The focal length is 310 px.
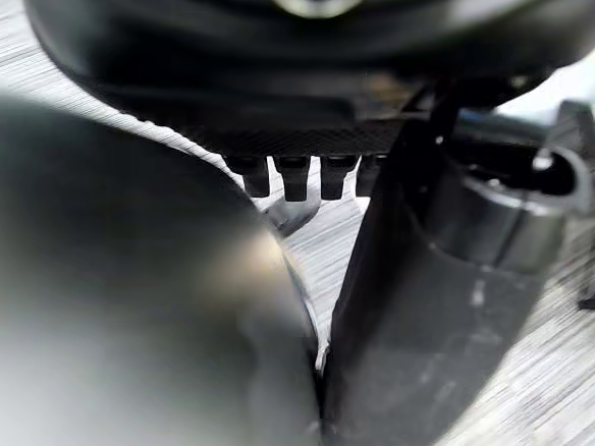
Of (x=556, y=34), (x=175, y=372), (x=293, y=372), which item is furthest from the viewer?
(x=293, y=372)

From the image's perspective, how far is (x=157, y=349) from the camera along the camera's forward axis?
0.07m

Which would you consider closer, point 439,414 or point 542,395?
point 439,414

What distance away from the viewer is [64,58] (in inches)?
2.17

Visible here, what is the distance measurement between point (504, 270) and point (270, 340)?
58 millimetres

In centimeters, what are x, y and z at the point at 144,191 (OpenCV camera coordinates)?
(-4.0, -0.8, 8.4)

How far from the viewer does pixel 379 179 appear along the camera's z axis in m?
0.06

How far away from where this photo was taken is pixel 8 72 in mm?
647

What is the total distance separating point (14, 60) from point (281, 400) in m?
0.88

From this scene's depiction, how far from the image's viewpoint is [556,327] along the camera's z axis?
0.60m

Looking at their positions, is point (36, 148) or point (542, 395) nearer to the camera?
point (36, 148)

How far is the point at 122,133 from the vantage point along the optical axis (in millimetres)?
92

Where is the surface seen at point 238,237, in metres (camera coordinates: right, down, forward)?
(-0.017, 0.004, 0.093)

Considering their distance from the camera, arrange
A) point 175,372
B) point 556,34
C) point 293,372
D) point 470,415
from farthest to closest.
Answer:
point 470,415
point 293,372
point 175,372
point 556,34

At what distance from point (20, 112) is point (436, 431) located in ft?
0.43

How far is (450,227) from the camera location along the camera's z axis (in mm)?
48

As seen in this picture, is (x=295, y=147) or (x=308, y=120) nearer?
(x=308, y=120)

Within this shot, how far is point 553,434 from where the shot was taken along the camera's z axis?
564 mm

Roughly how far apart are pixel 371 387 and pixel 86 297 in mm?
64

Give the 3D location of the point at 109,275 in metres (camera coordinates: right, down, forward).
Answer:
(-0.040, 0.011, 0.068)

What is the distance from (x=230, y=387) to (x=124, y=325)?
26 mm

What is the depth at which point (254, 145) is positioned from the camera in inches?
3.57
